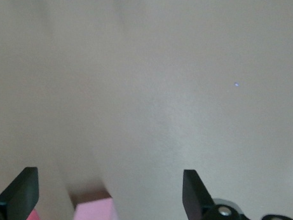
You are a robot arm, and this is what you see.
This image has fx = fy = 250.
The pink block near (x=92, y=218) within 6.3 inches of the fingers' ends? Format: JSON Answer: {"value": false}
